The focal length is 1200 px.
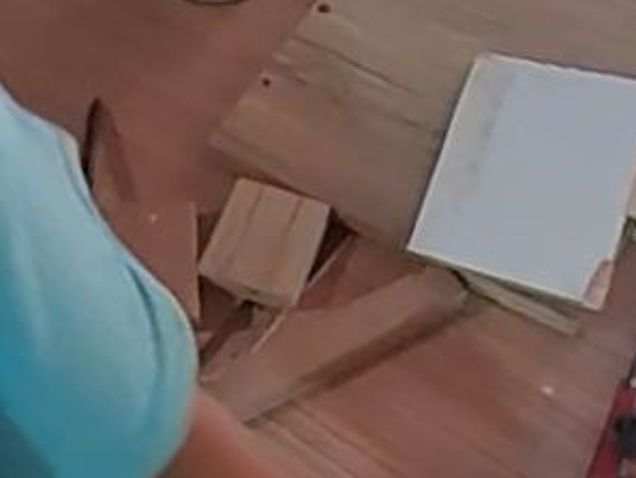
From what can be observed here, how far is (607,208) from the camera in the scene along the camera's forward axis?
703 mm

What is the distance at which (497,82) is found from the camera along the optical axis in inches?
26.96

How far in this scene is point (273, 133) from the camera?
672mm

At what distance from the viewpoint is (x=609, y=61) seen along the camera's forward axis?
27.58 inches

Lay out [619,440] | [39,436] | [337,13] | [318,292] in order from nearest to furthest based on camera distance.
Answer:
[39,436], [619,440], [318,292], [337,13]

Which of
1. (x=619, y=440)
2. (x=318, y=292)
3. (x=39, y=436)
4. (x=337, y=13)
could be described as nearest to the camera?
(x=39, y=436)

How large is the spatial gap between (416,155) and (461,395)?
0.463ft

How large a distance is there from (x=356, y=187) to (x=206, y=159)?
0.090 metres

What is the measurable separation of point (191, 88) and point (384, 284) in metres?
0.177

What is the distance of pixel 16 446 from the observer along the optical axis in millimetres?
291

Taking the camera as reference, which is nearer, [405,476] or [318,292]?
[405,476]

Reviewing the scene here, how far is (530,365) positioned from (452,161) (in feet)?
0.399

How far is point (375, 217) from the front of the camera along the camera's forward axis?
64.8cm

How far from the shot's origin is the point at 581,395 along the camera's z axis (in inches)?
23.52

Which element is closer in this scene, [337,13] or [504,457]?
[504,457]

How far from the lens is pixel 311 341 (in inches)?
24.35

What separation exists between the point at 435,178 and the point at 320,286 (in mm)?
85

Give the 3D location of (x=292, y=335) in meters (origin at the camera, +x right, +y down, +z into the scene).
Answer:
(-0.013, 0.050, 0.621)

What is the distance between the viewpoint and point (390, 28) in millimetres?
715

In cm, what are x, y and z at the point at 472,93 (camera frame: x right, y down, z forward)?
(8.5, -8.0, 67.3)

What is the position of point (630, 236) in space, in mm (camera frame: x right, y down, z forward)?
(166, -1, 646)

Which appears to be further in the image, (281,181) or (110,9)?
(110,9)
